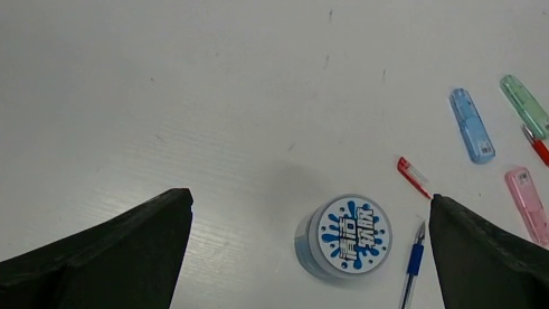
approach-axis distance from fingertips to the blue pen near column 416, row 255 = 10.7 centimeters.
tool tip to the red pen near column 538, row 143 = 42.5 centimeters.
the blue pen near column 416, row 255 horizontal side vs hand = Right.
